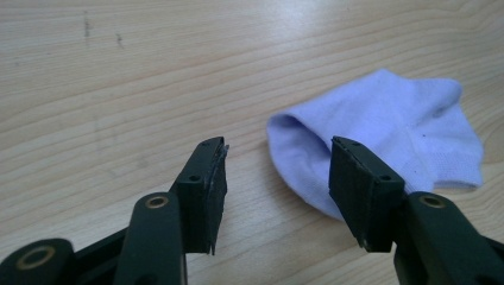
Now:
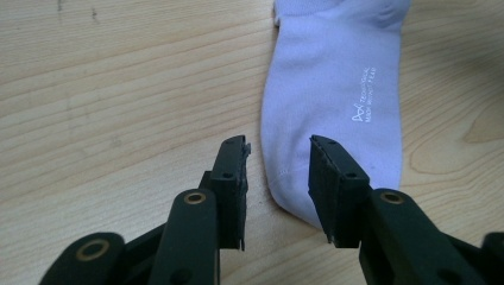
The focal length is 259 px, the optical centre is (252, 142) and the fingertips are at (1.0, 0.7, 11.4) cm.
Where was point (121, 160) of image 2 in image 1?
[148, 181]
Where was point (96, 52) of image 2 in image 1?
[122, 76]
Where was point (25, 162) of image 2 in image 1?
[56, 182]
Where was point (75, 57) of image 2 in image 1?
[102, 80]
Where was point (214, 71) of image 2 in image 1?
[234, 94]
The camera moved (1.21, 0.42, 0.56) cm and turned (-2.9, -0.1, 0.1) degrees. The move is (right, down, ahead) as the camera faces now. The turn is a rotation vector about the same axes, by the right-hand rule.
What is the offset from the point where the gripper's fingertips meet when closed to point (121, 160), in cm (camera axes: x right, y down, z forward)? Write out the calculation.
In image 1: (148, 181)
Lens distortion: small
With the camera's turn undone = (148, 181) rotated by (2.9, 0.1, -0.1) degrees = (149, 168)
Parallax in x = 149 − 121 = 28 px
Pixels from centre = 149 − 252 = -103 px
Depth = (focal length × move right − pixels from centre × move ahead) ÷ parallax = (259 × 1.21 − (-103) × 0.56) ÷ 28 = (313.39 − (-57.68)) ÷ 28 = 371.07 ÷ 28 = 13.3 cm
Right of the camera = (x − centre x) × depth ÷ focal length = (121 − 252) × 13.3 ÷ 259 = -6.7 cm
Down from the camera = (y − centre y) × depth ÷ focal length = (160 − 142) × 13.3 ÷ 259 = 0.9 cm
Offset = (right, down, depth) − fingertips = (-6.7, 0.9, 13.3) − (1.0, 0.7, 11.4) = (-7.7, 0.2, 1.9) cm
Between the fingers? no
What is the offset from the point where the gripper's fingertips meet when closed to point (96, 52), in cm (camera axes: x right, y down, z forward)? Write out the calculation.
In image 1: (122, 76)
Lens distortion: small
With the camera's turn undone = (122, 76) rotated by (2.9, 0.1, -0.1) degrees = (121, 62)
Parallax in x = 121 − 96 = 25 px
Pixels from centre = 121 − 252 = -131 px
Depth = (focal length × move right − pixels from centre × move ahead) ÷ parallax = (259 × 1.21 − (-131) × 0.56) ÷ 25 = (313.39 − (-73.36)) ÷ 25 = 386.75 ÷ 25 = 15.5 cm
Right of the camera = (x − centre x) × depth ÷ focal length = (96 − 252) × 15.5 ÷ 259 = -9.3 cm
Down from the camera = (y − centre y) × depth ÷ focal length = (52 − 142) × 15.5 ÷ 259 = -5.4 cm
Offset = (right, down, depth) − fingertips = (-9.3, -5.4, 15.5) − (1.0, 0.7, 11.4) = (-10.3, -6.1, 4.1) cm
Between the fingers? no
